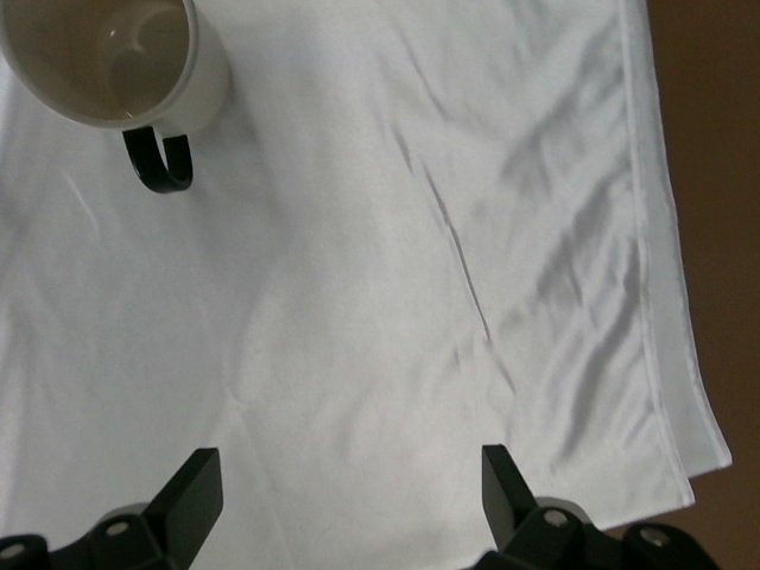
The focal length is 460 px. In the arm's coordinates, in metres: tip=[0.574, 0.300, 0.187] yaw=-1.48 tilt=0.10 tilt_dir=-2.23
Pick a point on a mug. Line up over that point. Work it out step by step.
Mug: pixel (135, 68)
Spot straight below the gripper: (347, 320)
Gap right in the image ≈ -0.134 m
Gap up in the image ≈ 0.176 m
Image right, in the arm's axes = (cos(yaw), sin(yaw)) = (cos(-1.48), sin(-1.48)) = (0.091, -0.996)
Image up, in the arm's axes = (-sin(yaw), cos(yaw)) = (0.996, 0.091)
Move = gap right × image right + gap up × image up = -0.134 × (0.091, -0.996) + 0.176 × (0.996, 0.091) = (0.163, 0.149) m
Target = tip + move = (0.574, 0.300) + (0.163, 0.149) = (0.737, 0.449) m
Length of the move = √(0.163² + 0.149²) = 0.221 m
Lined up already (within 0.02 m)? 0.221 ≥ 0.02, so no
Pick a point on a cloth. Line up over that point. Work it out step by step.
Cloth: pixel (412, 266)
Spot straight below the gripper: (347, 320)
Gap right in the image ≈ 0.050 m
Gap up in the image ≈ 0.040 m
Image right, in the arm's axes = (cos(yaw), sin(yaw)) = (cos(-1.48), sin(-1.48)) = (0.091, -0.996)
Image up, in the arm's axes = (-sin(yaw), cos(yaw)) = (0.996, 0.091)
Move = gap right × image right + gap up × image up = 0.050 × (0.091, -0.996) + 0.040 × (0.996, 0.091) = (0.044, -0.046) m
Target = tip + move = (0.574, 0.300) + (0.044, -0.046) = (0.618, 0.254) m
Length of the move = √(0.044² + (-0.046)²) = 0.064 m
Lined up already (within 0.02 m)? 0.064 ≥ 0.02, so no
